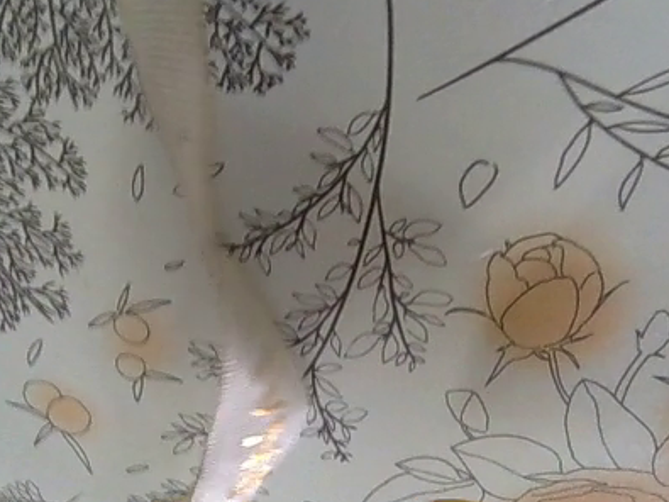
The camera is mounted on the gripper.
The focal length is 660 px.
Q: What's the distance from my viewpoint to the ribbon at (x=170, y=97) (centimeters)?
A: Its depth is about 9.0 cm.
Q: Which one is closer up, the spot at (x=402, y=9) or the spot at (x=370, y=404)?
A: The spot at (x=402, y=9) is closest.
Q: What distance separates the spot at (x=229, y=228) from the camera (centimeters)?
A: About 9.9 cm from the camera.
